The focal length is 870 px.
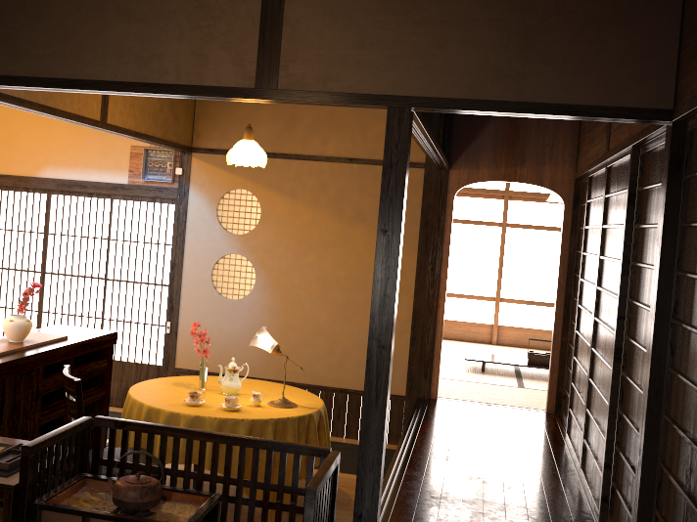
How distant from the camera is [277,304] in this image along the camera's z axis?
25.7 ft

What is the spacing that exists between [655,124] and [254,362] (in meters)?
4.80

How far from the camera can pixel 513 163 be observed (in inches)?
295

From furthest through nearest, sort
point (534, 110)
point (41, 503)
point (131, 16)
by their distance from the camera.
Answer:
point (131, 16), point (534, 110), point (41, 503)

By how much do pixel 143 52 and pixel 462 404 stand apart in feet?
15.3

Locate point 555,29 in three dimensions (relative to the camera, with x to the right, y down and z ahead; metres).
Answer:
(0.86, -0.96, 3.63)

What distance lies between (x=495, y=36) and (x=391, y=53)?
0.44 meters

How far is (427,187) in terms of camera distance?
24.9 feet

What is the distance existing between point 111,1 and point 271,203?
3.98 meters

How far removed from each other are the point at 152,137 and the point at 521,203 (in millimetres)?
10024

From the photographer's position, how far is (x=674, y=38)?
11.7 feet

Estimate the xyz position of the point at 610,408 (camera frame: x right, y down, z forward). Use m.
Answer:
(1.37, 0.77, 4.65)

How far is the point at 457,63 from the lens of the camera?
370cm

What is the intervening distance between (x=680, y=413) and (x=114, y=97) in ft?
14.6

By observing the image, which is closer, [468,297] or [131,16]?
[131,16]

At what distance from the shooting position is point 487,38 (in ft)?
12.1

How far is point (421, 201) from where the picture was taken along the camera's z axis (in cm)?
762

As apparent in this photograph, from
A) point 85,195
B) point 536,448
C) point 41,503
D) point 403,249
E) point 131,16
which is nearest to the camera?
point 41,503

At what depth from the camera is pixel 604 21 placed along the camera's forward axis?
3600 mm

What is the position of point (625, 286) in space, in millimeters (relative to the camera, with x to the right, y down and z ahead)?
(1438, 133, 4619)

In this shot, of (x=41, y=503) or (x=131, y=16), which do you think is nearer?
(x=41, y=503)

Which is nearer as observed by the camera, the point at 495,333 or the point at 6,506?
the point at 6,506

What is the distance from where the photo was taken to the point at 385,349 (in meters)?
3.78
